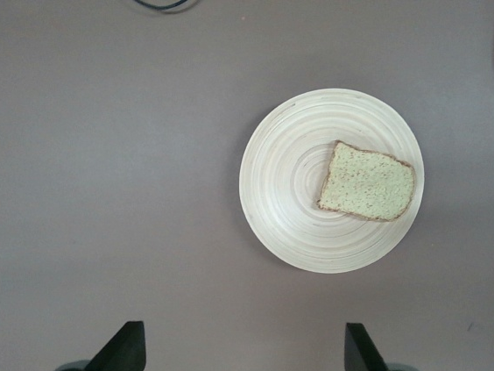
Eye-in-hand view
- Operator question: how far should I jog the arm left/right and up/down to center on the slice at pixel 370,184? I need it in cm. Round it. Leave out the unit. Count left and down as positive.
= (-18, -8)
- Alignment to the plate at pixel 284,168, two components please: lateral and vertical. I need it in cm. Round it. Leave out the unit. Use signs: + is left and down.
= (-4, -10)
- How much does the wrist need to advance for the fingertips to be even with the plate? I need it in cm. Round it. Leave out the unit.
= 42
